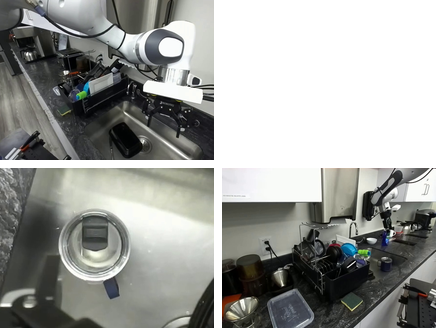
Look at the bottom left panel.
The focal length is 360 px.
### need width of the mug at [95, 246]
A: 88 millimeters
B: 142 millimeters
A

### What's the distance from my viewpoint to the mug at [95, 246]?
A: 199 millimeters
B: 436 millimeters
B

